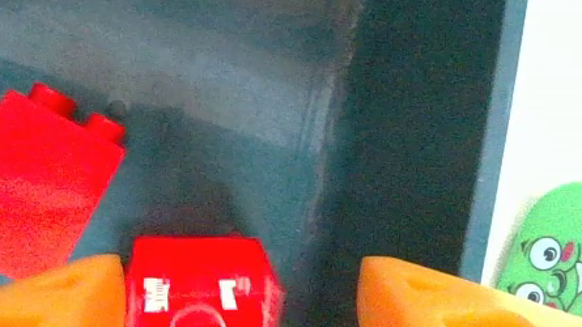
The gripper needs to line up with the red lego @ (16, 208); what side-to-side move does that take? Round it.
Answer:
Left 5 centimeters
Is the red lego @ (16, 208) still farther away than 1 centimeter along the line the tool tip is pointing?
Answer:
Yes
